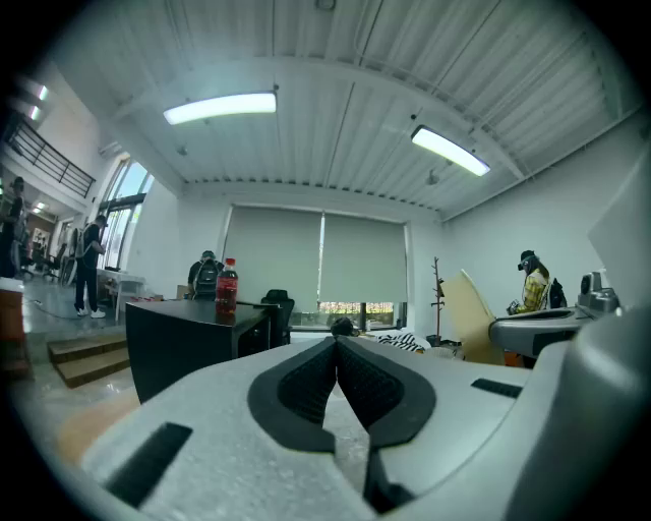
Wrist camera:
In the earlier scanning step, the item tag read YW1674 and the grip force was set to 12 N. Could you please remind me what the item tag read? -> YW1674
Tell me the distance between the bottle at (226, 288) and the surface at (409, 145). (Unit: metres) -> 2.28 m
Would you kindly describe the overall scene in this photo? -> This is a bright indoor space with white walls, a ridged ceiling and two lit ceiling lights. Large window blinds are mostly lowered at the back, and a few people are around the room. A dark desk with a bottle on it stands beyond the gripper in the foreground.
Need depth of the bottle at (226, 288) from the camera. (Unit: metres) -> 0.36 m
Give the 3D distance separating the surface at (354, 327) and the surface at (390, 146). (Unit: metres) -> 2.79 m
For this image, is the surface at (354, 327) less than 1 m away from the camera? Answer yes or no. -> no
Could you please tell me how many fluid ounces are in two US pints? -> Two US pints equal 32 US fluid ounces.
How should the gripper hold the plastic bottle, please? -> Gently around the middle, kept upright.
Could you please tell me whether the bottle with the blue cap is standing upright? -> The bottle is standing upright, but its cap is red rather than blue.
